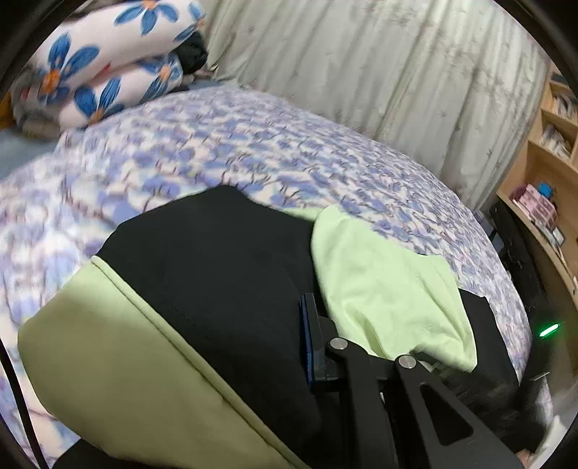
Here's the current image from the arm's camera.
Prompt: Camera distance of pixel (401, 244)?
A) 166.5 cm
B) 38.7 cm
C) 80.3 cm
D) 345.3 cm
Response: B) 38.7 cm

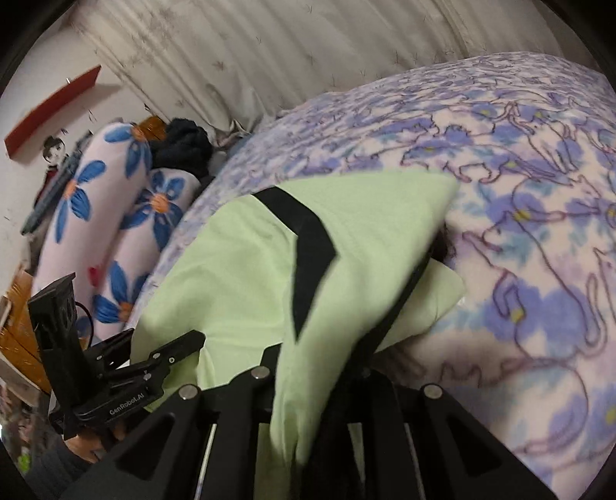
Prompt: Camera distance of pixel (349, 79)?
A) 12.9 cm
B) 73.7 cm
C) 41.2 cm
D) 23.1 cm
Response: B) 73.7 cm

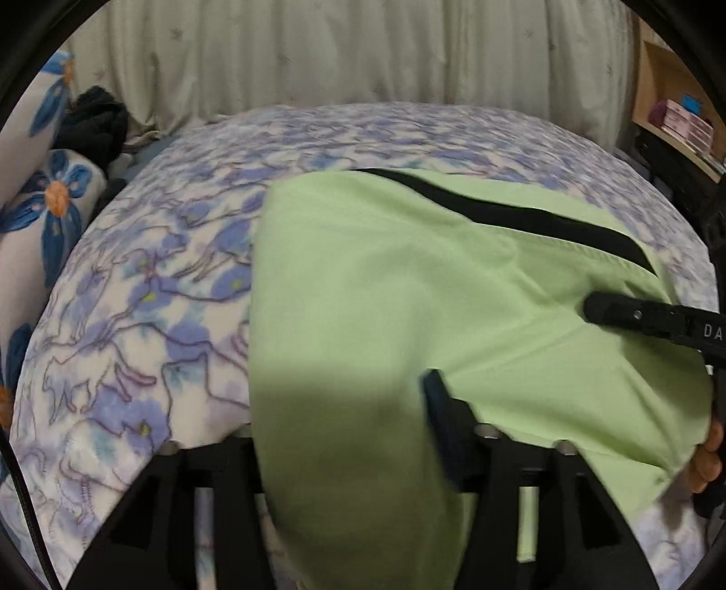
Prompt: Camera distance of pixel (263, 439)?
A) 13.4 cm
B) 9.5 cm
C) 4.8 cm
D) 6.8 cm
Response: B) 9.5 cm

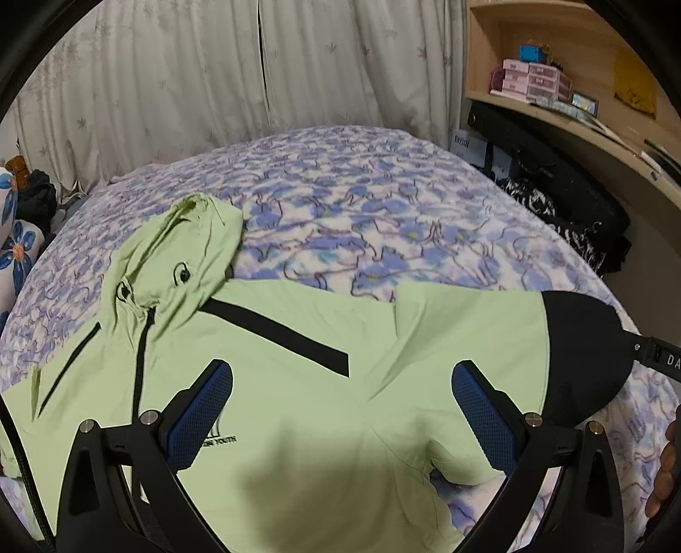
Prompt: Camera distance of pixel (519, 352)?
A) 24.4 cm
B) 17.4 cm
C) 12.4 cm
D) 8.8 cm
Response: A) 24.4 cm

